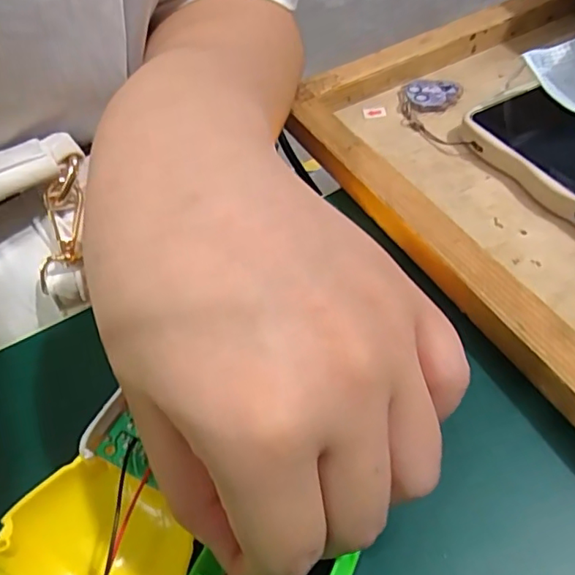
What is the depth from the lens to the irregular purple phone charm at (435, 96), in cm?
30.4
